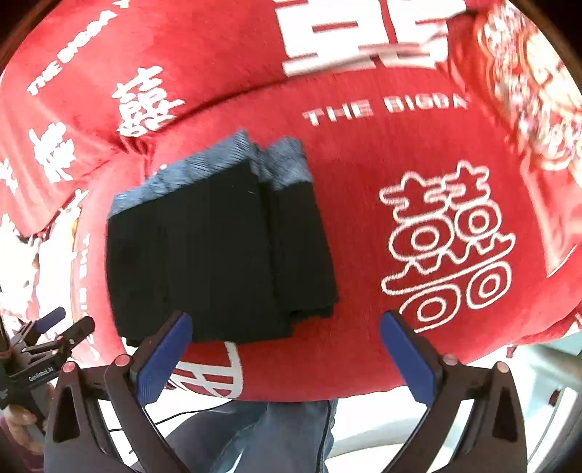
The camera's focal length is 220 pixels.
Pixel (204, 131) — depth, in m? around 0.334 metres
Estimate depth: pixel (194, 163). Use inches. around 8.2 inches
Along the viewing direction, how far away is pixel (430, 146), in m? around 0.219 metres
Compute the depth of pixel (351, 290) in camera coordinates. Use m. around 0.221 metres
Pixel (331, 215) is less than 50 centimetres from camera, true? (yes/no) yes
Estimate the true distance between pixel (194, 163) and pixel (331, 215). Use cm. around 15.6 centimetres
